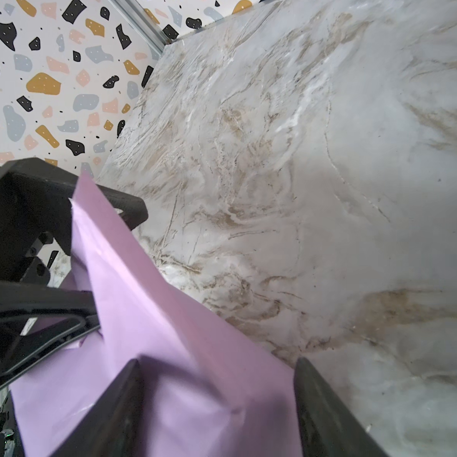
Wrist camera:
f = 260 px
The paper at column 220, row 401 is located 0.019 m from the end effector's fingertips.
